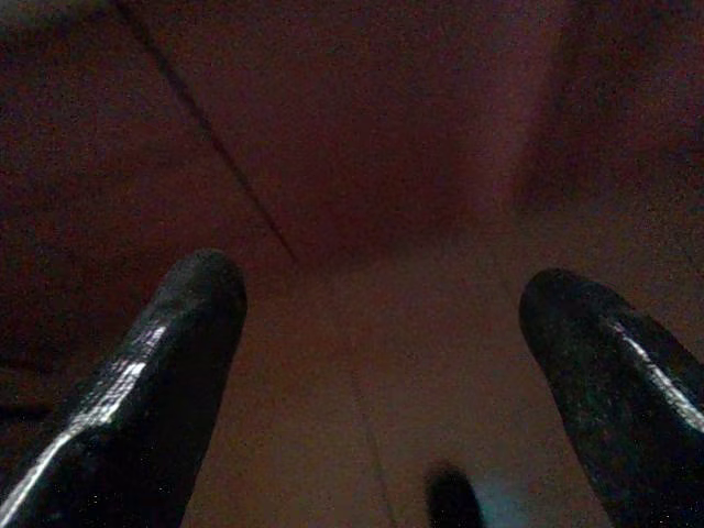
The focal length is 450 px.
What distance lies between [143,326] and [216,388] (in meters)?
0.019

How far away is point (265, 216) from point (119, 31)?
1.192 feet

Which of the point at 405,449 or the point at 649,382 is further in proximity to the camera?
the point at 405,449

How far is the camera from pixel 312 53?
42.2 centimetres

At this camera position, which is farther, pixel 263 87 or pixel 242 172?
pixel 242 172

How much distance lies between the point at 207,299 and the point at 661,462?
2.94 inches

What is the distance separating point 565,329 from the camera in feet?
0.280

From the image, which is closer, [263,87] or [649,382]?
[649,382]

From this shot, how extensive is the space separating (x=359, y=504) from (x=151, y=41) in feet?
2.080

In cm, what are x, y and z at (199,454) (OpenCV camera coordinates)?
(-2.7, 3.3, 7.6)

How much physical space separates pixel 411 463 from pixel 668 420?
0.667 m

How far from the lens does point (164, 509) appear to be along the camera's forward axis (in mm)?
66

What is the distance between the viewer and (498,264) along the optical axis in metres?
0.770

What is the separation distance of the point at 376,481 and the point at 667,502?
672 millimetres

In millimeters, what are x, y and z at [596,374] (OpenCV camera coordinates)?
(41, 19, 76)

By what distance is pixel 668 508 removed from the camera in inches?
2.37

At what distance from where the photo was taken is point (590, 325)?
0.079 meters

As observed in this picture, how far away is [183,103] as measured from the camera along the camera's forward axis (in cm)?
43.1

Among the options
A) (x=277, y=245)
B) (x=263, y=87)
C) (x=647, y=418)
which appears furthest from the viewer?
(x=277, y=245)

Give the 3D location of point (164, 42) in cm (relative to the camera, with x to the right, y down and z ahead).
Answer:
(-15.6, -18.0, 36.4)

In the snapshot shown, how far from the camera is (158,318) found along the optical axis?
0.238ft

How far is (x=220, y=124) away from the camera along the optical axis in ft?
1.551

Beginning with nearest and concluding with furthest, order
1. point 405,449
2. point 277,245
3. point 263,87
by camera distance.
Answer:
point 263,87 < point 405,449 < point 277,245
